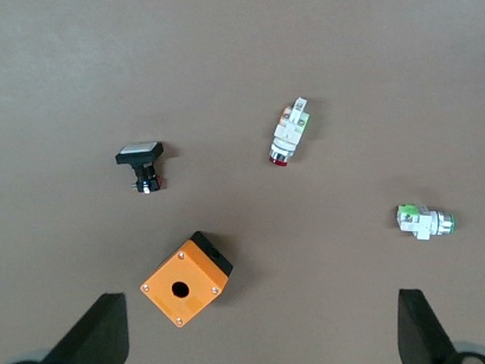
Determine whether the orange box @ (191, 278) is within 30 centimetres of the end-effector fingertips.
No.
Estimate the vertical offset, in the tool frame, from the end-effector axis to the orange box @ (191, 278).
15.1 centimetres down.
